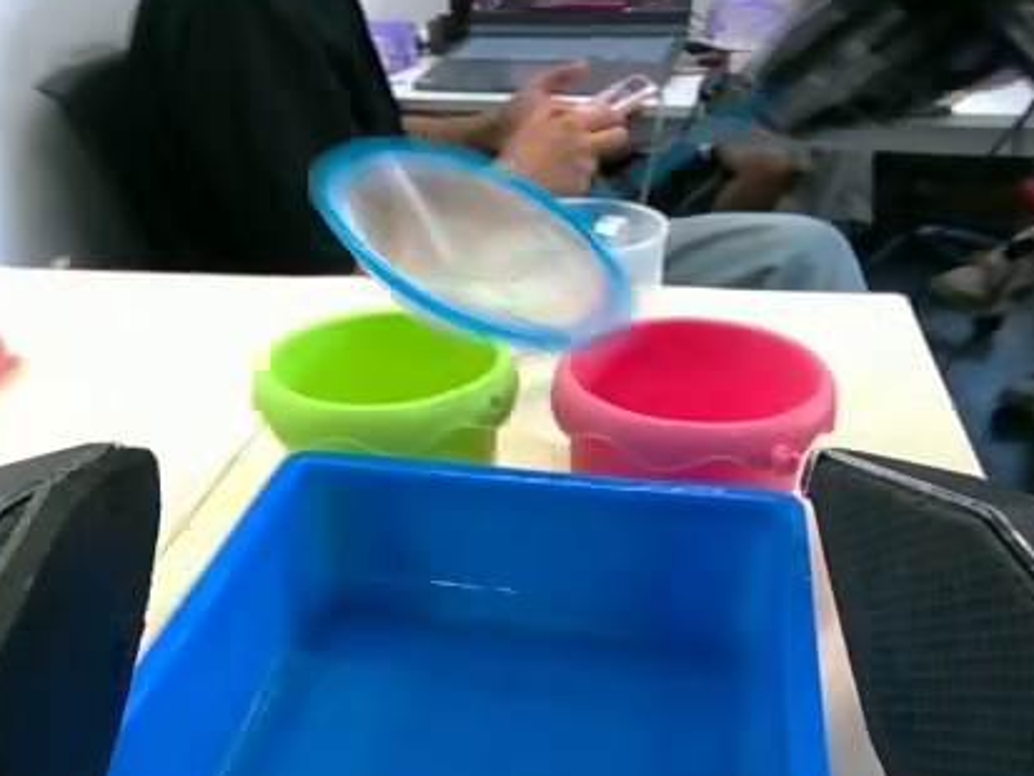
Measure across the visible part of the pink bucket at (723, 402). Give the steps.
Real size ≈ 10.5 cm
Opposite edges: (554, 388), (836, 412)
Size in pixels = √((836 - 554)² + (412 - 388)²) = 283 px
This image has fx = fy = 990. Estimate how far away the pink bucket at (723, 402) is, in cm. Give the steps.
Distance = focal length × real size / size in pixels = 990 × 10.5 / 283 = 36.7 cm
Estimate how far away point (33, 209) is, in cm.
107.2
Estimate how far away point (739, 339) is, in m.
0.40
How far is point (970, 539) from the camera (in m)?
0.07
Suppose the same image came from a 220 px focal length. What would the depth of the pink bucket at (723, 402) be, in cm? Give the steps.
Distance = focal length × real size / size in pixels = 220 × 10.5 / 283 = 8.2 cm
